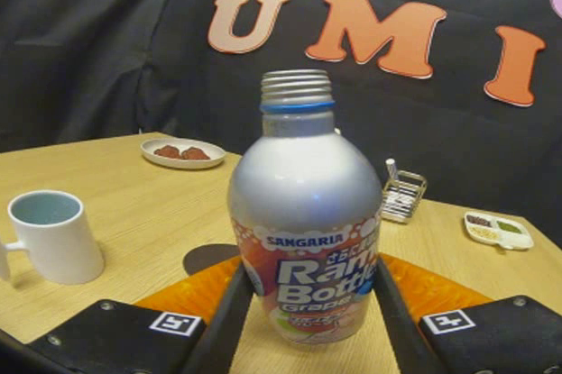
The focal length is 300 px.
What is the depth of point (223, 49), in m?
0.91
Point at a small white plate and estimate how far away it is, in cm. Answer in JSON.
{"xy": [182, 152], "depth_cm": 67.9}
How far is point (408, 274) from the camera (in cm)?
11.7
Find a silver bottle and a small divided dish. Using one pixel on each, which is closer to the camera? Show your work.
Silver bottle: pixel (306, 197), depth ≈ 9.6 cm
Small divided dish: pixel (498, 230), depth ≈ 54.8 cm
Depths: 9.6 < 54.8
Closer to the camera: silver bottle
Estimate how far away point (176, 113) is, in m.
1.00
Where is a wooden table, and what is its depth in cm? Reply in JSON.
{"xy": [143, 216], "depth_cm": 38.1}
